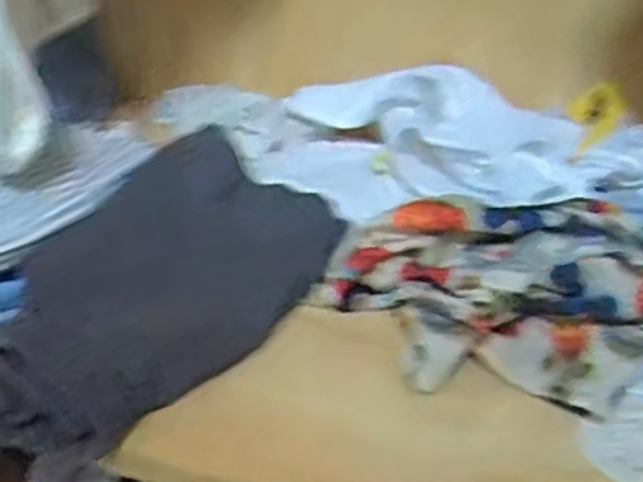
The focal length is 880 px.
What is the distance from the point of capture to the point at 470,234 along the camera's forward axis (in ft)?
2.073

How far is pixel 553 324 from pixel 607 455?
0.099m

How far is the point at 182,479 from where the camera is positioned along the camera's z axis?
47.5 cm

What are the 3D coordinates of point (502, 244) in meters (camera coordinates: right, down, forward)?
(0.127, 0.003, 0.621)

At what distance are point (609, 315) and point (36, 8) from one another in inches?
20.21

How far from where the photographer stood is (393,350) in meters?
0.565

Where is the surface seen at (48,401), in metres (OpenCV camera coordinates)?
(-0.145, 0.085, 0.463)

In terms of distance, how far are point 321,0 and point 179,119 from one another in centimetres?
25.2

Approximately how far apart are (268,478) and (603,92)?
1.530 ft

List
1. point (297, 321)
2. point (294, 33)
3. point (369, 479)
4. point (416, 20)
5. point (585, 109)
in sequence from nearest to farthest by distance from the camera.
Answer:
point (369, 479)
point (297, 321)
point (585, 109)
point (416, 20)
point (294, 33)

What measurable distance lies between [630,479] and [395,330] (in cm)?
16.7

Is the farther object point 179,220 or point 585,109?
point 585,109

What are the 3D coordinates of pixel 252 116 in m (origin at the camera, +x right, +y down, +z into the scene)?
(-0.067, -0.120, 0.842)

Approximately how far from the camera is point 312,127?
79.3cm

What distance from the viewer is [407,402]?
541 mm

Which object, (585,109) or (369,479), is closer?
(369,479)

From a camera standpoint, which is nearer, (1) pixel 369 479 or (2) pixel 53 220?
(1) pixel 369 479

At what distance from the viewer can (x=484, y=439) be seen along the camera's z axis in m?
0.524

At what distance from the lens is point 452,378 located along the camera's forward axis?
0.549 meters

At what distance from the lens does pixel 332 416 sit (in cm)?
52.6

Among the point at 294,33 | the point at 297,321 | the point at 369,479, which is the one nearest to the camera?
the point at 369,479

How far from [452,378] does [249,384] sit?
12.7 cm

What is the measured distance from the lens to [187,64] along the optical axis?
939mm
